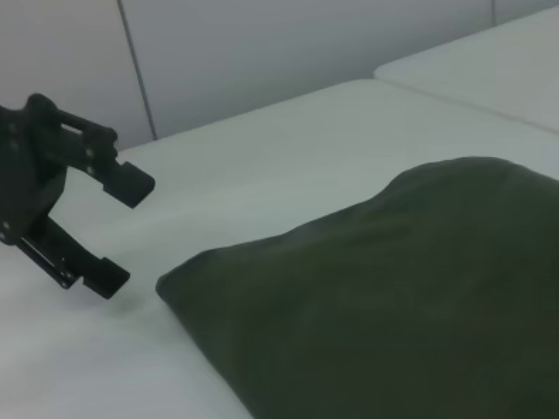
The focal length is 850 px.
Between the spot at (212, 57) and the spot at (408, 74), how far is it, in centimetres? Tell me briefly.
The estimated distance from the spot at (212, 57) to the spot at (408, 74) is 19.1 cm.
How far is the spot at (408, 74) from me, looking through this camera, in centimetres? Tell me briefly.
The spot at (408, 74) sits 83.9 cm from the camera.
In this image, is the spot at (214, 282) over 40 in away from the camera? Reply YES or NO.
NO
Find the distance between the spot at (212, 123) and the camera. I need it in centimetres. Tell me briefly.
In camera coordinates, the spot at (212, 123) has a depth of 81.1 cm.
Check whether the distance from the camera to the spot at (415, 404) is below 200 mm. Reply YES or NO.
NO
